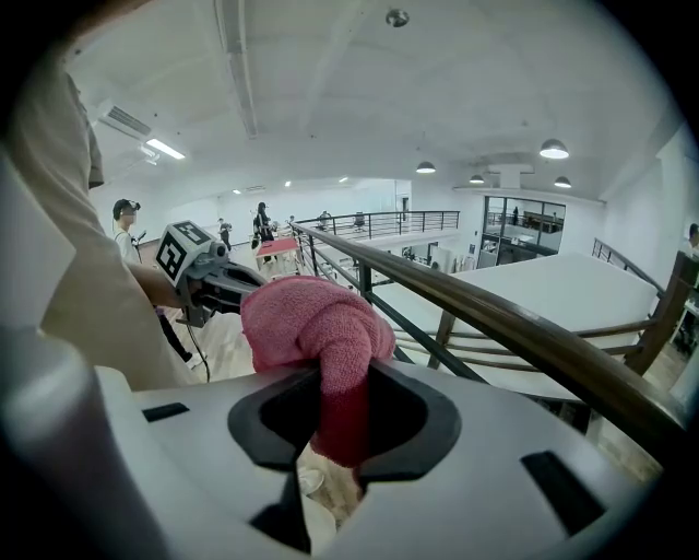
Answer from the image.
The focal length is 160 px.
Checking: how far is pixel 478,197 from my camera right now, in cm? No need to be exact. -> It's about 587 cm away.
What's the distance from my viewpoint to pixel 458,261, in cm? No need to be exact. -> Estimated at 756 cm.
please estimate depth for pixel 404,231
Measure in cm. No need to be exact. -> About 646 cm from the camera.
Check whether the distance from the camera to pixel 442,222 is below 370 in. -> Yep.
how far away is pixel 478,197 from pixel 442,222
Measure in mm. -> roughly 2137 mm
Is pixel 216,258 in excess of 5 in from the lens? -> Yep.
